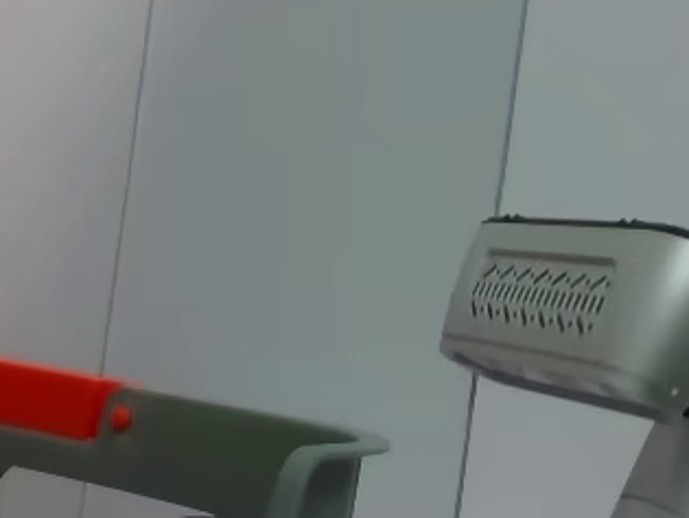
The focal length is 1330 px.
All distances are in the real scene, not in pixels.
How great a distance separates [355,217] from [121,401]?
0.370 metres

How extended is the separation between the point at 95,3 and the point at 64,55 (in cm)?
3.2

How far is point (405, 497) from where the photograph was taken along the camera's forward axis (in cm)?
91.0

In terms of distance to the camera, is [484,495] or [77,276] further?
[484,495]

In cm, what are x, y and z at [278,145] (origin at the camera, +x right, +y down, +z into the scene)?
(-3.7, -6.4, 75.2)

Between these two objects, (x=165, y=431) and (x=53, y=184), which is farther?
(x=53, y=184)

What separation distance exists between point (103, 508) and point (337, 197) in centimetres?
24.1

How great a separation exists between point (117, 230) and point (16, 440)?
0.602ft

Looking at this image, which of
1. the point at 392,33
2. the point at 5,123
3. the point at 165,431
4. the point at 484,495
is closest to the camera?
the point at 165,431

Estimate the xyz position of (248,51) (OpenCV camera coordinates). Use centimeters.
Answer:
(-5.2, -11.3, 72.2)

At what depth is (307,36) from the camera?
0.764 meters

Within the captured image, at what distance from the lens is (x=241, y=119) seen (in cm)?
72.2

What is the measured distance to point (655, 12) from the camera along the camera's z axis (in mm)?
938

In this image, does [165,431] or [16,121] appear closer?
[165,431]

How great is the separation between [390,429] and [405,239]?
0.127m

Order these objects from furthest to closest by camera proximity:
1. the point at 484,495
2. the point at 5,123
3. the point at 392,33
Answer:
the point at 484,495, the point at 392,33, the point at 5,123

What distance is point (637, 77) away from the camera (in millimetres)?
940

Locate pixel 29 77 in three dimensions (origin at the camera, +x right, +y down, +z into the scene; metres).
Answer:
(-0.140, -0.081, 0.599)

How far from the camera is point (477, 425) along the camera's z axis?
3.187ft

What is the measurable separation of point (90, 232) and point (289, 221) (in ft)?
0.515

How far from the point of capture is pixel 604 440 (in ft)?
3.047

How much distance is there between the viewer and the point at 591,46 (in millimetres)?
957

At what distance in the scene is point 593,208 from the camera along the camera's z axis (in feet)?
3.103
